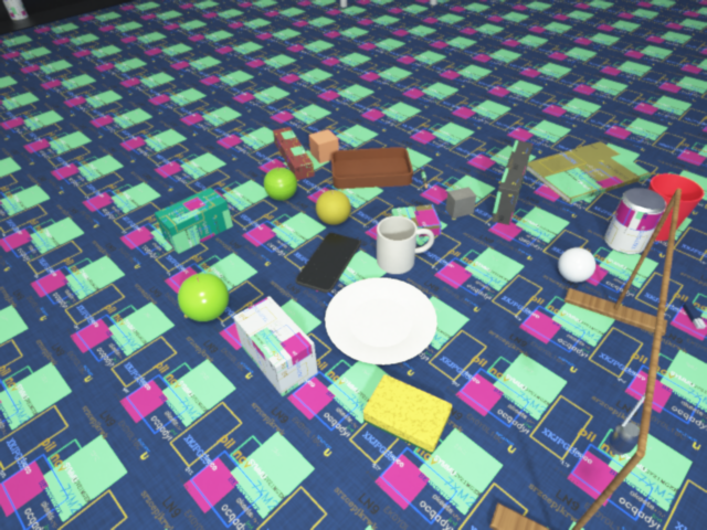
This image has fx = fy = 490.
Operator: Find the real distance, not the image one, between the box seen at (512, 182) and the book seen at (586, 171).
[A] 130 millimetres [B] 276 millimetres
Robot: [B] 276 millimetres
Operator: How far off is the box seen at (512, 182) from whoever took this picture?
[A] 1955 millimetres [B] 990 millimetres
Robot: [B] 990 millimetres
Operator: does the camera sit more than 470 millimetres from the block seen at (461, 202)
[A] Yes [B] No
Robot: [A] Yes
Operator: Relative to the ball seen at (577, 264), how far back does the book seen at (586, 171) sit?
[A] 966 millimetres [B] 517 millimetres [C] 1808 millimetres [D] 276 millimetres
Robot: [D] 276 millimetres
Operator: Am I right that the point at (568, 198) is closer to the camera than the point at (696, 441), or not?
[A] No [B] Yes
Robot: [A] No
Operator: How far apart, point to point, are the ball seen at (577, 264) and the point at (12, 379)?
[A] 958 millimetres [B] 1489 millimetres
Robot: [A] 958 millimetres
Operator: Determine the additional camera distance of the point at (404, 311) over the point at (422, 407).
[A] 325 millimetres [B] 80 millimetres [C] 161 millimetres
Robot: [C] 161 millimetres
